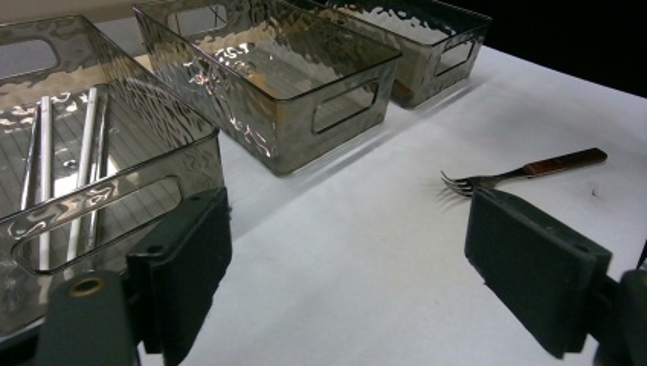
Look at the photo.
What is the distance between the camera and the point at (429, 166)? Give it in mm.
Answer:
Maybe 316 millimetres.
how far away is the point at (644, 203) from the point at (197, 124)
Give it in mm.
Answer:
Around 391 millimetres.
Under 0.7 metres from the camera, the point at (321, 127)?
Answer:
yes
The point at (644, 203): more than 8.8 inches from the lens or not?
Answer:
yes
